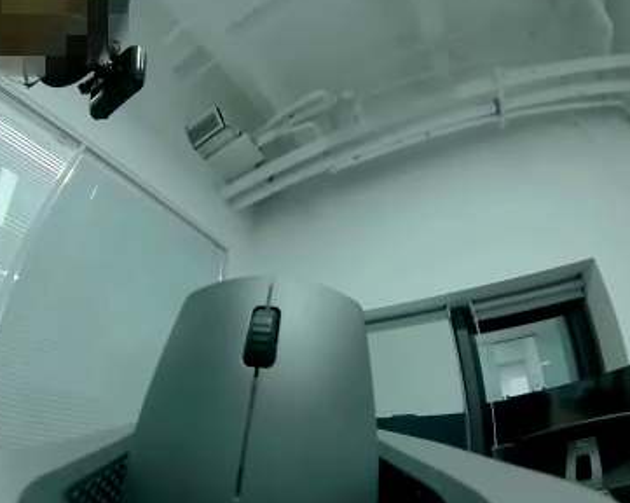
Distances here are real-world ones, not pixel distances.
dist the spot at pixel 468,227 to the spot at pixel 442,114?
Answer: Just about 73.2 cm.
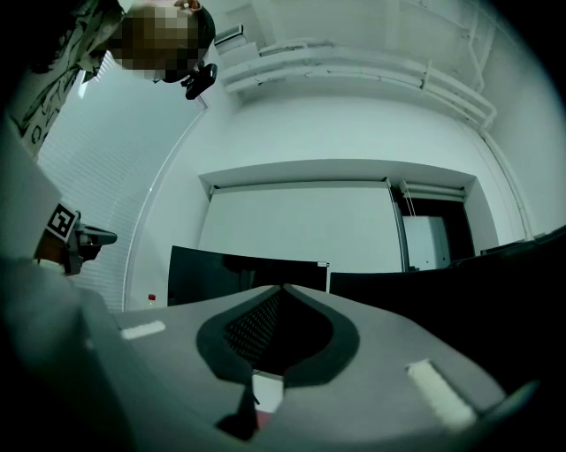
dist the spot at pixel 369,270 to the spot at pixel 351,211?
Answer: Just about 32.7 cm.
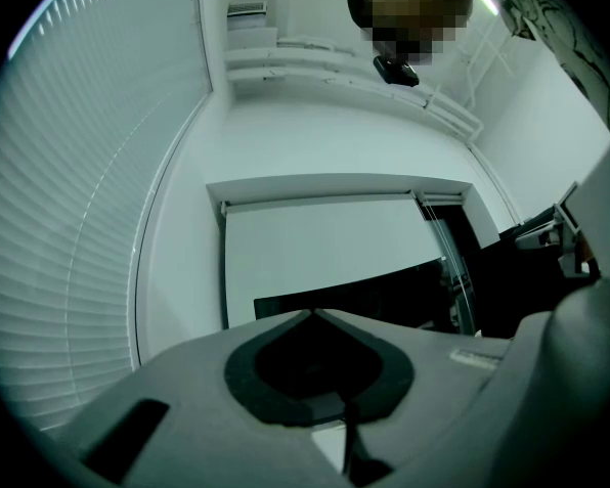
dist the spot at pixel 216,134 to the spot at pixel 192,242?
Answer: Just about 69.3 cm.
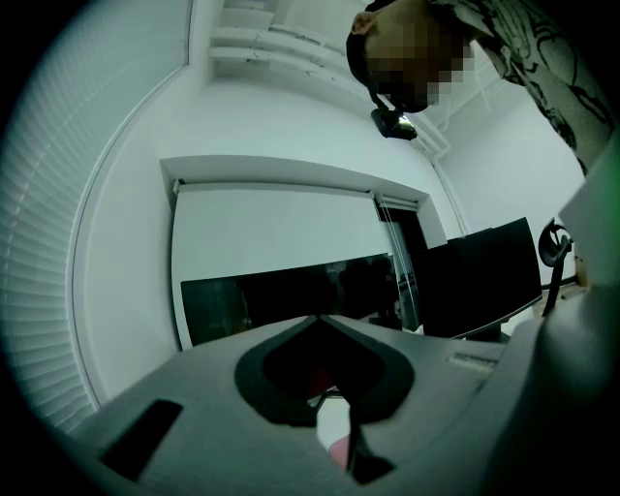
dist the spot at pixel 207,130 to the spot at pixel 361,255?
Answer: Just about 110.4 cm.
